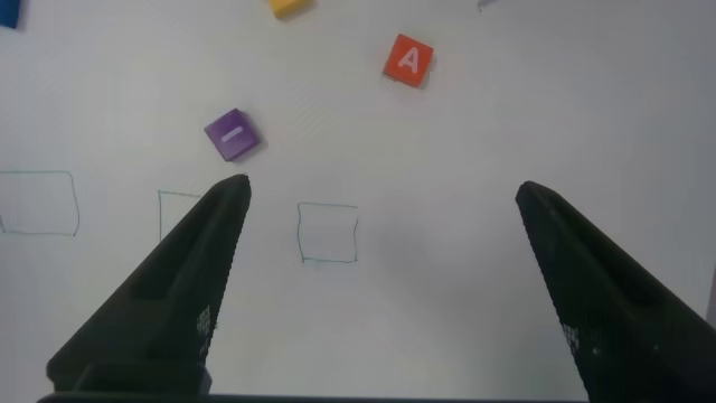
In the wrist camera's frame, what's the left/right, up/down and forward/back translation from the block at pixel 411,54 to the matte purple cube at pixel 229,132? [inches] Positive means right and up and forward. (-5.4, -2.4, -0.2)
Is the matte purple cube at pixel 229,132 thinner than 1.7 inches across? yes
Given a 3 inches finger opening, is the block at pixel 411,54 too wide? no
